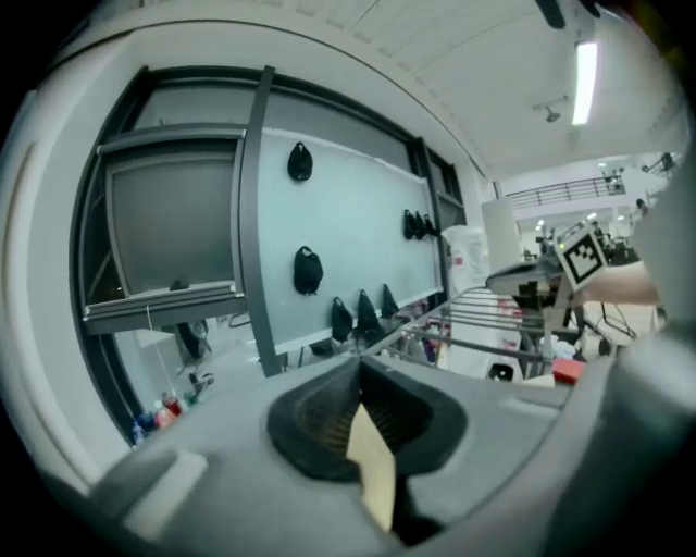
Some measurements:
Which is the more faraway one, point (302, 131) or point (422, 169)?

point (422, 169)

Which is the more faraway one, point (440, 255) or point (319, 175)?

point (440, 255)

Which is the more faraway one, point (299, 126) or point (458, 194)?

point (458, 194)

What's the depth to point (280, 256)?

769 mm

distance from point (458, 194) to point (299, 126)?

2230 mm

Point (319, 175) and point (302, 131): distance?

415 mm

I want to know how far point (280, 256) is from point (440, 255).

1493 mm

